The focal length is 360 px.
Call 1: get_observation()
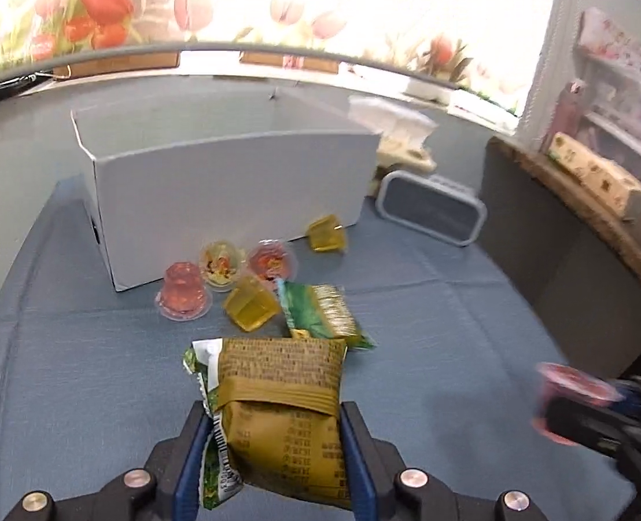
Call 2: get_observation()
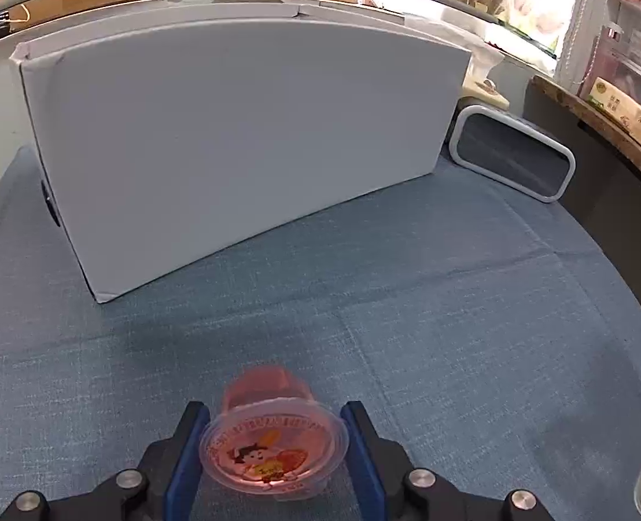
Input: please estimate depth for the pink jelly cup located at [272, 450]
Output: Roughly 9 centimeters from the viewpoint.
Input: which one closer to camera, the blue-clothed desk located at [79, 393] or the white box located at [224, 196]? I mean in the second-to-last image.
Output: Pretty sure it's the blue-clothed desk.
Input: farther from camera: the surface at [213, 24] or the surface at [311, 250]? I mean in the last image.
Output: The surface at [311, 250] is further.
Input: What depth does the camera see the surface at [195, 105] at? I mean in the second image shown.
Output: 12 centimeters, roughly.
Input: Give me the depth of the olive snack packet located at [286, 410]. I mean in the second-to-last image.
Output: Looks like 10 centimeters.
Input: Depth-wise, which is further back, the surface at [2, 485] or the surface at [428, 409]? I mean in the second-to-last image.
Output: The surface at [428, 409] is further away.
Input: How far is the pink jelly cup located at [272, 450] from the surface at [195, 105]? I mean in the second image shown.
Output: approx 13 centimeters
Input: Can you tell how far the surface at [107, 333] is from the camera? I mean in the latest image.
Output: Approximately 14 centimeters.
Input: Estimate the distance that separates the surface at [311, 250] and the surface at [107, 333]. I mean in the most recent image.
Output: I get 12 centimeters.
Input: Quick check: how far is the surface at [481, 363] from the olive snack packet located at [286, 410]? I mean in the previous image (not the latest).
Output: Close to 25 centimeters.
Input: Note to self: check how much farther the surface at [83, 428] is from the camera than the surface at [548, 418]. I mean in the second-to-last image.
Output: 4 centimeters, approximately.
